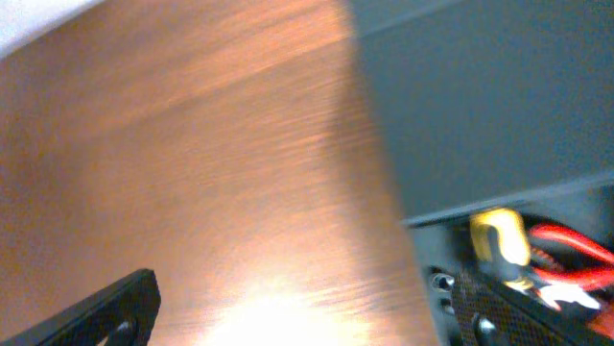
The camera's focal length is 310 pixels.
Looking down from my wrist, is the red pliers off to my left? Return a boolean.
False
